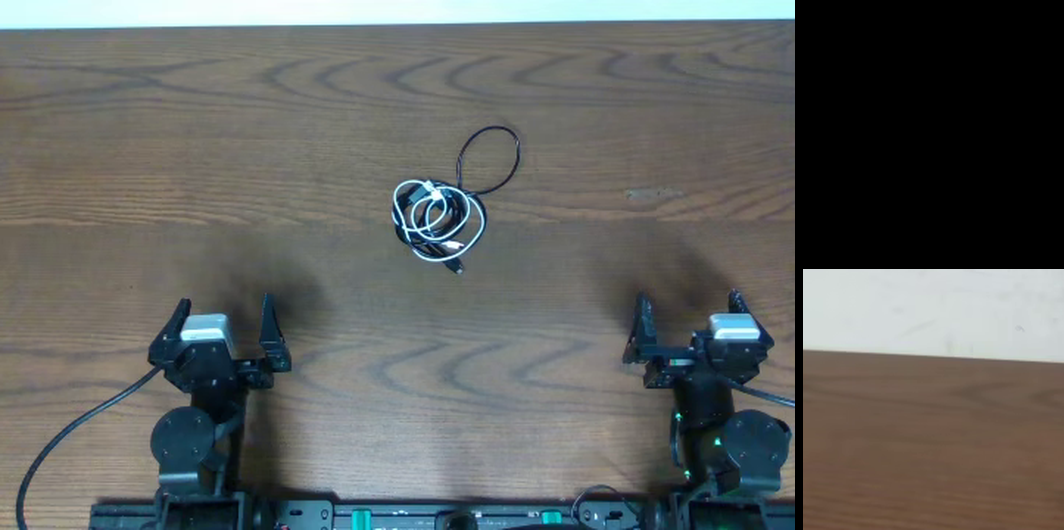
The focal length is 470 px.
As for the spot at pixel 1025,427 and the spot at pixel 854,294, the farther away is the spot at pixel 854,294.
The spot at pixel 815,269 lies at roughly 59.9 centimetres from the camera.
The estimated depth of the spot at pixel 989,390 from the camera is 53.9 centimetres.
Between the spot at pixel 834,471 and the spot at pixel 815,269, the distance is 29.9 centimetres.
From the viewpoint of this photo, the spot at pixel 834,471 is 40.5 centimetres away.
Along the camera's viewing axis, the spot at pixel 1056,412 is 49.3 centimetres out.
